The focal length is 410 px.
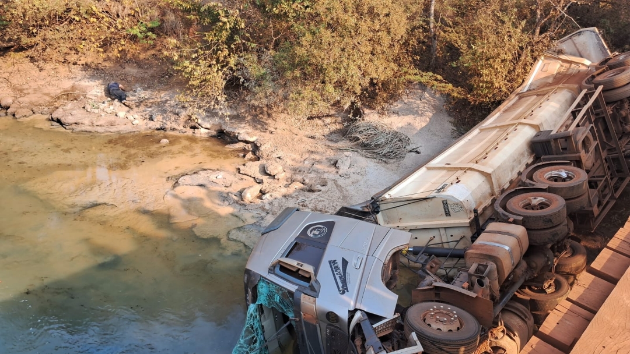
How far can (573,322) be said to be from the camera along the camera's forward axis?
2.53 meters

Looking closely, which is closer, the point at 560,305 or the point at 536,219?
the point at 560,305

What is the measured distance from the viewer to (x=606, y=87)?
7.82 meters

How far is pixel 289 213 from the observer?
217 inches

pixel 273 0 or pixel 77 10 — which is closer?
pixel 273 0

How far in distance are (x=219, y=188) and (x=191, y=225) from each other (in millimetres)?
1351

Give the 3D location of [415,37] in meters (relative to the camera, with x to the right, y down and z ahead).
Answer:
(3.18, -4.42, 12.98)

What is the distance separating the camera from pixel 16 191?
29.6 feet

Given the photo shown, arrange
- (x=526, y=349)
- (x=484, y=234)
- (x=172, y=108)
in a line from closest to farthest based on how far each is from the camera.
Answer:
(x=526, y=349), (x=484, y=234), (x=172, y=108)

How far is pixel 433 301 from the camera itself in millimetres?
4090

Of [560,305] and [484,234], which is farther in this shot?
[484,234]

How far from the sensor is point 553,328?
8.27ft

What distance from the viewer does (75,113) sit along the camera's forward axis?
12.8m

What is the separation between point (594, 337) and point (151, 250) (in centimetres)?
678

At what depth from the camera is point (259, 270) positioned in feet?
15.0

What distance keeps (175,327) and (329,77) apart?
7.16 metres

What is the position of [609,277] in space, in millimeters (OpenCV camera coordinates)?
(1996, 682, 2781)

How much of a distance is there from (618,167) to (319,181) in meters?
5.68

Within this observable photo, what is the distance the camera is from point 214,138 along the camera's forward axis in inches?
481

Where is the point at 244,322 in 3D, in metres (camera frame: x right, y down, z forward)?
(-1.01, 2.09, 5.87)

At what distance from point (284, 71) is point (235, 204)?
4.44m

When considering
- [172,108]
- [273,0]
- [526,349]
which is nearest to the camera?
[526,349]

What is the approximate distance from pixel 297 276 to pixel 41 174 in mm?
8381
